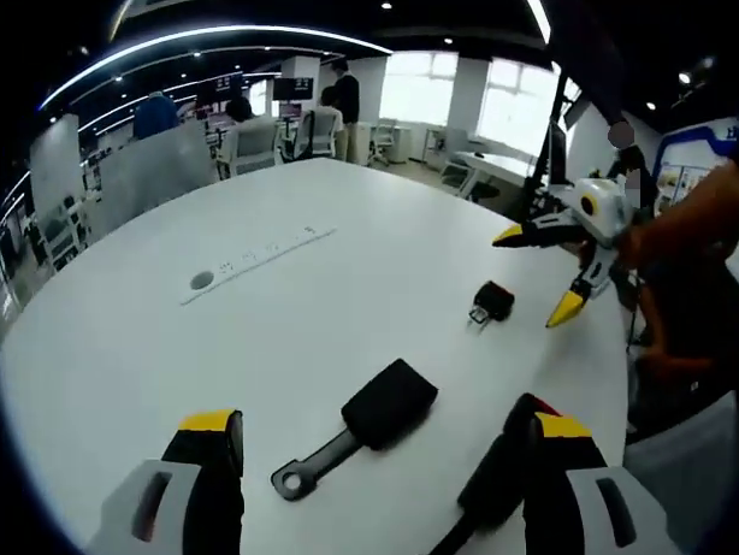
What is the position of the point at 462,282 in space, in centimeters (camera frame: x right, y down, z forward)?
(14.4, 0.7, 37.7)

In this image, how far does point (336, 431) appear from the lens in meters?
0.19

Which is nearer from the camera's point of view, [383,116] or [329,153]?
[329,153]

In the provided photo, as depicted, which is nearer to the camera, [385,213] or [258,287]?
[258,287]

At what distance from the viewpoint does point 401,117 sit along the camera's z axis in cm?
413.6

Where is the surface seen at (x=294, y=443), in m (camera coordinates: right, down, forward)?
(-0.066, 0.139, 0.176)

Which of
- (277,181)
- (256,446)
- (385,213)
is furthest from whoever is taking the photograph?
(277,181)

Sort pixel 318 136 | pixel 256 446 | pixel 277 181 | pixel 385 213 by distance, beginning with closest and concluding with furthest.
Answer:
pixel 256 446, pixel 385 213, pixel 277 181, pixel 318 136

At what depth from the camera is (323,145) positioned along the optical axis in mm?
2322

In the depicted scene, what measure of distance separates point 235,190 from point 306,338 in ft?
2.01

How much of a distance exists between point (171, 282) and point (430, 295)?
0.41 metres

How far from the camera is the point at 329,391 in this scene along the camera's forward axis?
0.22m

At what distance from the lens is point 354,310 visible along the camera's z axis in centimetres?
31.2

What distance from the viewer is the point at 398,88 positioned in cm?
388.5

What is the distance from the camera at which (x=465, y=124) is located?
3.47 meters

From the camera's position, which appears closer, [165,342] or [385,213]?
[165,342]

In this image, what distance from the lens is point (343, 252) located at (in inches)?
16.33

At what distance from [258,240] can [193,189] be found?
57.9 cm

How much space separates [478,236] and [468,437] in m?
0.43

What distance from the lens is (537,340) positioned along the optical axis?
0.944 feet

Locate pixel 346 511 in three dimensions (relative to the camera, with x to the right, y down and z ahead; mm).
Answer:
(-21, 177, 133)

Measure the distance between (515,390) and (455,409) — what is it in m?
0.08

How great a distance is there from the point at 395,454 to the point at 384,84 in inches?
218.60
